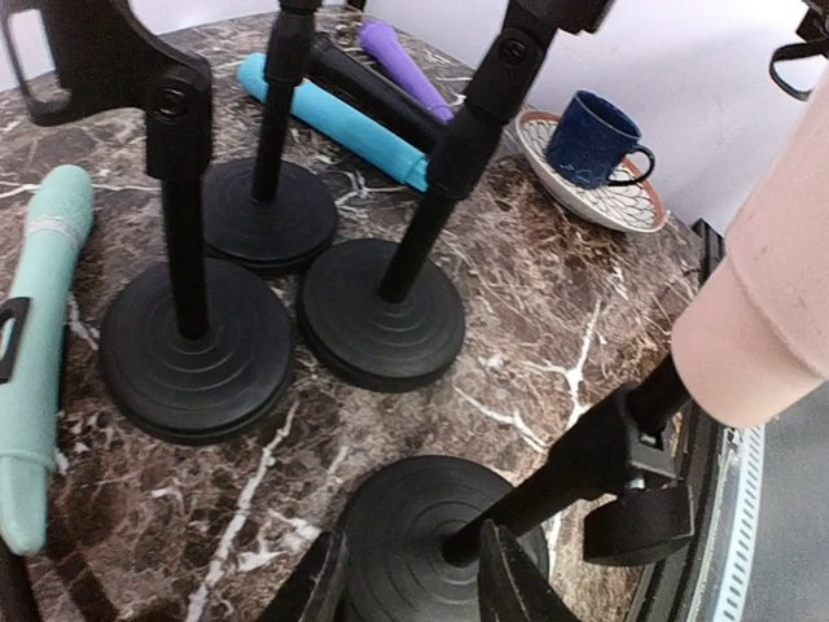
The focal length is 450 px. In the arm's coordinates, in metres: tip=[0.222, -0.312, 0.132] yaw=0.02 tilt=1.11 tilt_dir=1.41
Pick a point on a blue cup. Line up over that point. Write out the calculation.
Blue cup: pixel (593, 134)
Going straight down, the gripper lands at: (327, 577)
Offset right in the picture ~ 0.218 m
Offset up in the picture ~ 0.382 m
Picture right, in the arm's axes = (cos(yaw), sin(yaw)) = (cos(0.02), sin(0.02)) = (1.000, 0.020)
Picture up, in the arm's axes = (-sin(yaw), cos(yaw)) = (-0.020, 1.000)
Move = offset right * picture right + offset up * picture up = 0.218 * (1.000, 0.020) + 0.382 * (-0.020, 1.000) = (0.210, 0.386) m
Target = tip + move = (0.222, -0.312) + (0.210, 0.386) = (0.432, 0.074) m
Distance to move = sqrt(0.210**2 + 0.386**2) = 0.439 m
Lined up before the move (within 0.02 m)? 0.439 >= 0.02, so no
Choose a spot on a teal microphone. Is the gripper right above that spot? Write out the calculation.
Teal microphone: pixel (40, 350)
Going straight down, the gripper lands at: (327, 577)
Offset right in the picture ~ -0.149 m
Offset up in the picture ~ 0.068 m
Picture right, in the arm's axes = (cos(yaw), sin(yaw)) = (cos(0.02), sin(0.02)) = (1.000, 0.020)
Picture up, in the arm's axes = (-sin(yaw), cos(yaw)) = (-0.020, 1.000)
Move = offset right * picture right + offset up * picture up = -0.149 * (1.000, 0.020) + 0.068 * (-0.020, 1.000) = (-0.150, 0.065) m
Target = tip + move = (0.222, -0.312) + (-0.150, 0.065) = (0.072, -0.247) m
Distance to move = sqrt((-0.150)**2 + 0.065**2) = 0.163 m
Lined up (within 0.02 m)? 0.163 >= 0.02, so no
